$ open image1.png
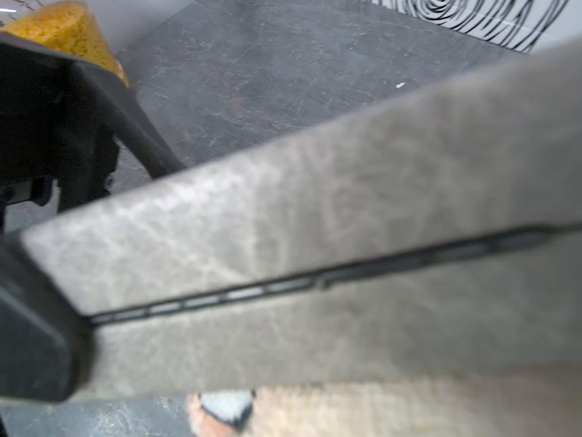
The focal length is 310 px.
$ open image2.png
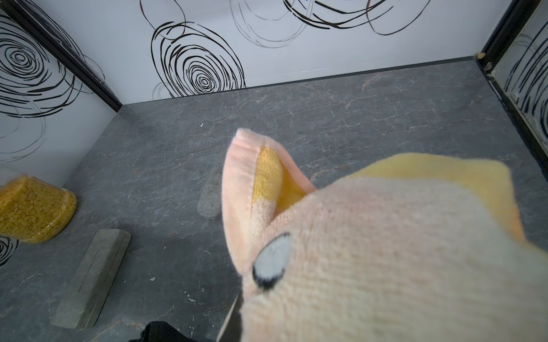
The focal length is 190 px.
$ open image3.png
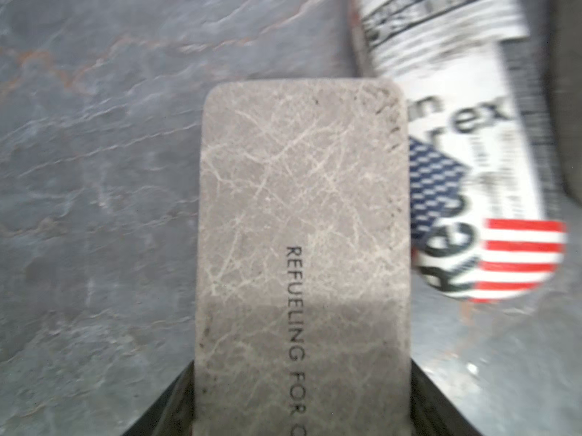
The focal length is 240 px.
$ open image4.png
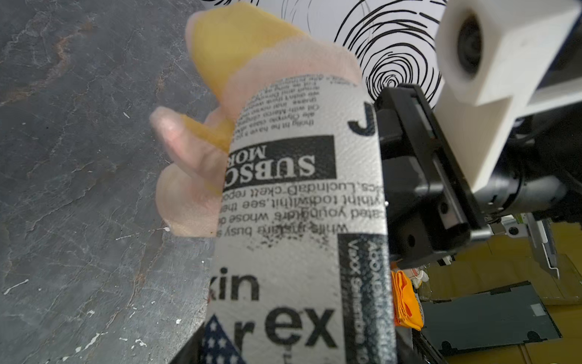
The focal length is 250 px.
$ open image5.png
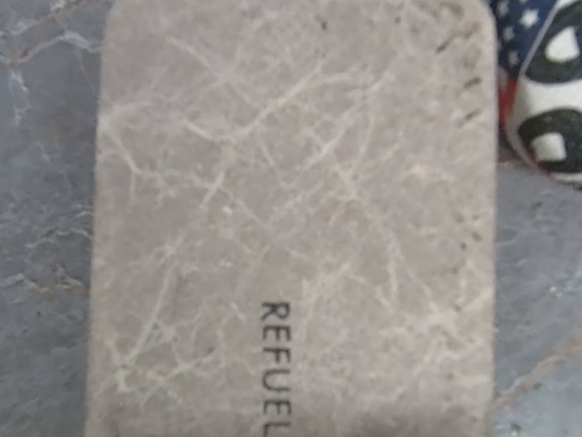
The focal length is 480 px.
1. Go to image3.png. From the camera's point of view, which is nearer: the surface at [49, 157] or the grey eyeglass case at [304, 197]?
the grey eyeglass case at [304, 197]
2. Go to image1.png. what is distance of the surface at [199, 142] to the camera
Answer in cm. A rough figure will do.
roughly 41 cm
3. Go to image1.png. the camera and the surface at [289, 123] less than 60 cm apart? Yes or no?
yes
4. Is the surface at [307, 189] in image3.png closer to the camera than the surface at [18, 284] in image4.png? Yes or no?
yes
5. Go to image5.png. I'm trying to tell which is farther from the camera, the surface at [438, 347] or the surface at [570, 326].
the surface at [570, 326]
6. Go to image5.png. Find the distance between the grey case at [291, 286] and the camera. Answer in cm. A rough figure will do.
roughly 8 cm
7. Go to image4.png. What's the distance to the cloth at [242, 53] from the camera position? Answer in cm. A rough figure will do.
roughly 13 cm
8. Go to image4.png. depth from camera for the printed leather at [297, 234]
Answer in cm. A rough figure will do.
roughly 8 cm
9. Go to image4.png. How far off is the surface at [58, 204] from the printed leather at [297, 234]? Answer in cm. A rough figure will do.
roughly 29 cm
